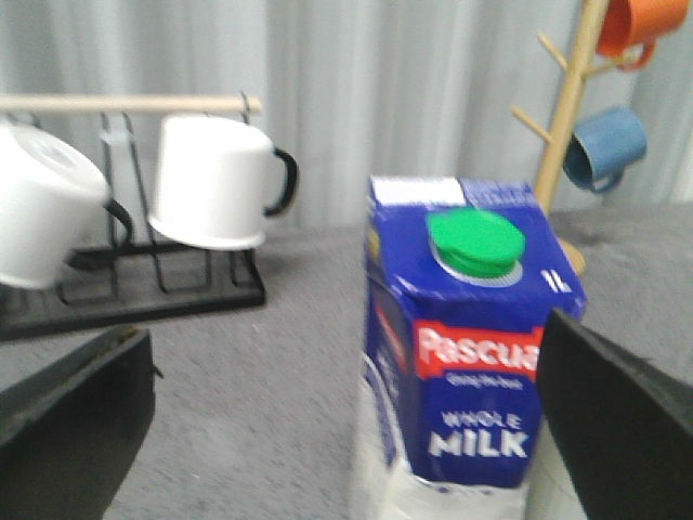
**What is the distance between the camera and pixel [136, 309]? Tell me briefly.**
47.2 centimetres or so.

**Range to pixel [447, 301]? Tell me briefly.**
Approximately 18.9 centimetres.

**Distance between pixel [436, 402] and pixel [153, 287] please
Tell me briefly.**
39.0 centimetres

